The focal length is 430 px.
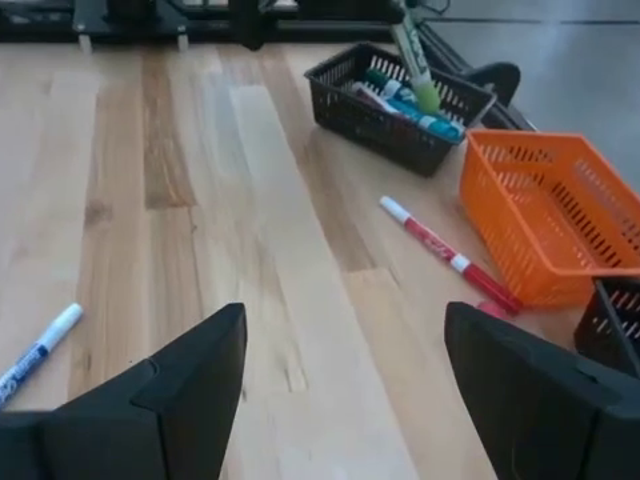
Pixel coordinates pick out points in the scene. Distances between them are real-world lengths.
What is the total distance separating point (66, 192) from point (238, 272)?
6.09 inches

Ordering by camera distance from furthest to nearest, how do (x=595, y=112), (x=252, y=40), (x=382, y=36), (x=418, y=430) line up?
(x=595, y=112)
(x=382, y=36)
(x=252, y=40)
(x=418, y=430)

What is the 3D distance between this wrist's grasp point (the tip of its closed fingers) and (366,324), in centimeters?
18.3

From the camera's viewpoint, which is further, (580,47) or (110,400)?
(580,47)

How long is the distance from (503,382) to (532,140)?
34.7 cm

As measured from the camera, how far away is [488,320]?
3.68 inches

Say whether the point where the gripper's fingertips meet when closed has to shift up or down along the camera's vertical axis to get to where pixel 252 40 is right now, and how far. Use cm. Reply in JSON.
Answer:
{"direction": "up", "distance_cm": 16.4}

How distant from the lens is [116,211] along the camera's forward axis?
0.323 m

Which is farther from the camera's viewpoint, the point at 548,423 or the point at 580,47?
the point at 580,47

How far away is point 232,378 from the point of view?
91 millimetres

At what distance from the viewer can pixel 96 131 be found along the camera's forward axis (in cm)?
38.4

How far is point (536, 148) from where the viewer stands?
380mm

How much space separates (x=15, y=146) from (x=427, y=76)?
352mm

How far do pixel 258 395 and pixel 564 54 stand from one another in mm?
3564

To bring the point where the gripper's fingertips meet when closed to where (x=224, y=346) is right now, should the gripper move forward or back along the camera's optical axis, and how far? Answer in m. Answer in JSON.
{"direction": "back", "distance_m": 0.025}

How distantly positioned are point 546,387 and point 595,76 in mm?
3441

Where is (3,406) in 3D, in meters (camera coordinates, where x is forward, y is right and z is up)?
(0.217, -0.165, -0.087)

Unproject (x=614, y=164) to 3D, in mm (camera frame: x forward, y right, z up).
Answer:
(2152, 1432, 367)

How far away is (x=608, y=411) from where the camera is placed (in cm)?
5.8

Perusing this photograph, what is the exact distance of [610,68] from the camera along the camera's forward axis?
2944 mm

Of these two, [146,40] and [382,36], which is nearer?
[146,40]

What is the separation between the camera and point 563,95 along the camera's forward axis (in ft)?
8.562

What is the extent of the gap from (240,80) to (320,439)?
0.388 m

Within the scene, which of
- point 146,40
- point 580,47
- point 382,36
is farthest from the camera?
point 580,47

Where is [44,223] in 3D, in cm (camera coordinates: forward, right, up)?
(30.4, -19.9, 1.2)

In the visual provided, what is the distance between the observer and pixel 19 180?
0.329m

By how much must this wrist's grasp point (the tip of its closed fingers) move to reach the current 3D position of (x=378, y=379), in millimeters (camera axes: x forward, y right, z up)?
(153, 28, -65)
